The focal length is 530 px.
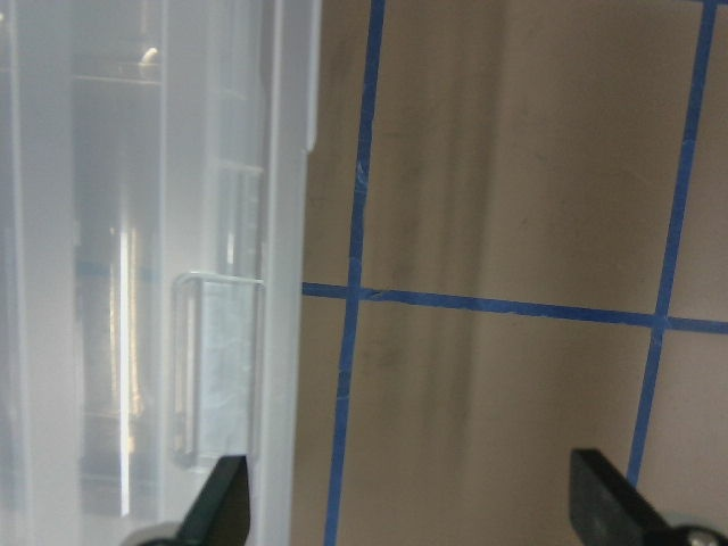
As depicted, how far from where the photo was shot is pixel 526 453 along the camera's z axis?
417 millimetres

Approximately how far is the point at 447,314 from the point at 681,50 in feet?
0.836

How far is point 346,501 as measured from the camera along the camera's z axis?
0.423 metres

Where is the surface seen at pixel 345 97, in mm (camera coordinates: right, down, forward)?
(-19, -125, 381)

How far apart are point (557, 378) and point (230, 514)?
0.335m

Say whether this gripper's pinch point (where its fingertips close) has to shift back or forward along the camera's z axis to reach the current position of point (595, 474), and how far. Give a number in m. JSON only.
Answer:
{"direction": "back", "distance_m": 0.031}

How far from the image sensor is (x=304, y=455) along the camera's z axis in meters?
0.417

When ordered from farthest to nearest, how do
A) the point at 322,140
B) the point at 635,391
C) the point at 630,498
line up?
1. the point at 635,391
2. the point at 322,140
3. the point at 630,498

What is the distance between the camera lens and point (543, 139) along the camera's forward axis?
0.385 metres

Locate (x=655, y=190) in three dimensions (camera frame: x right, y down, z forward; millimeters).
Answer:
(212, -59, 390)

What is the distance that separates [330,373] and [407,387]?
0.061 m

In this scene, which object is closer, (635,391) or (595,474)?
(595,474)

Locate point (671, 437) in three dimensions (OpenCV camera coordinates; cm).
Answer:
(23.8, 13.3, 41.5)

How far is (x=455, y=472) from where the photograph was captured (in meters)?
0.420

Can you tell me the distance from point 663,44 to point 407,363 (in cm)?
29.8

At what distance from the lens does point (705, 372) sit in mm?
408

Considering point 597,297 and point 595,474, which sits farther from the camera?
point 597,297

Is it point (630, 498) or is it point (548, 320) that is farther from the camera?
point (548, 320)

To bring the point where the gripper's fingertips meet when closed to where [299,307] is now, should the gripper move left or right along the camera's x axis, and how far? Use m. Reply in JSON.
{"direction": "left", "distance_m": 0.065}

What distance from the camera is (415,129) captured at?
1.262 feet

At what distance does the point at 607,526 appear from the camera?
12.2 cm

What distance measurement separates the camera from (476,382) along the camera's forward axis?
0.410m

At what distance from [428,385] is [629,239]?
0.188 metres

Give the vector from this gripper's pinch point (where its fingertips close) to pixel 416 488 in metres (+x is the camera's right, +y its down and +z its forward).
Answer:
(0.026, 0.116, 0.262)

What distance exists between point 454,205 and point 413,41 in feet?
0.396

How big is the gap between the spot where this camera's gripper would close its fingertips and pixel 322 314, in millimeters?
249

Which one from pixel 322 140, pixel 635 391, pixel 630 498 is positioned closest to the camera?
pixel 630 498
